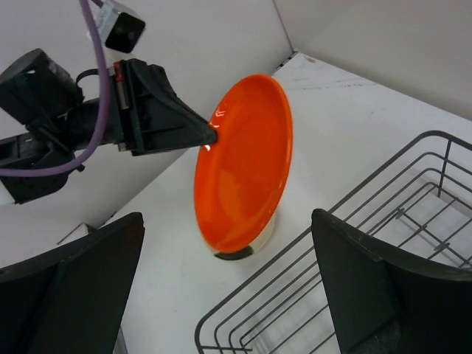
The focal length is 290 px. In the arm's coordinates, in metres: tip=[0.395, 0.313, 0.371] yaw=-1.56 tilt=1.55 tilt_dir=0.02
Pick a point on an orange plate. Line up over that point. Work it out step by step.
Orange plate: at (241, 173)
Going straight down, the gripper lands at: (336, 335)
Gap right in the picture: about -0.021 m
Gap up in the picture: about 0.087 m
Picture right, in the arm's axes = (cos(yaw), sin(yaw)) = (cos(-1.56), sin(-1.56)) = (0.011, -1.000)
Picture up, in the arm's axes = (-sin(yaw), cos(yaw)) = (1.000, 0.011)
Move = gap right * picture right + gap up * picture up = -0.021 * (0.011, -1.000) + 0.087 * (1.000, 0.011) = (0.087, 0.022) m
New position = tip + move = (0.395, 0.313) + (0.087, 0.022) = (0.482, 0.335) m
Length of the move = sqrt(0.087^2 + 0.022^2) = 0.090 m
Already lined up (within 0.02 m)? 0.090 >= 0.02, so no
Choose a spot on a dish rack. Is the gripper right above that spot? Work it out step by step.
Dish rack: at (411, 204)
Going straight down, the gripper lands at: (336, 335)
Gap right in the picture: about 0.147 m
Gap up in the picture: about 0.158 m
Picture right, in the arm's axes = (cos(yaw), sin(yaw)) = (cos(-1.56), sin(-1.56)) = (0.011, -1.000)
Picture up, in the arm's axes = (-sin(yaw), cos(yaw)) = (1.000, 0.011)
Move = gap right * picture right + gap up * picture up = 0.147 * (0.011, -1.000) + 0.158 * (1.000, 0.011) = (0.160, -0.145) m
New position = tip + move = (0.395, 0.313) + (0.160, -0.145) = (0.555, 0.168) m
Length of the move = sqrt(0.160^2 + (-0.145)^2) = 0.216 m
Lined up (within 0.02 m)? 0.216 >= 0.02, so no
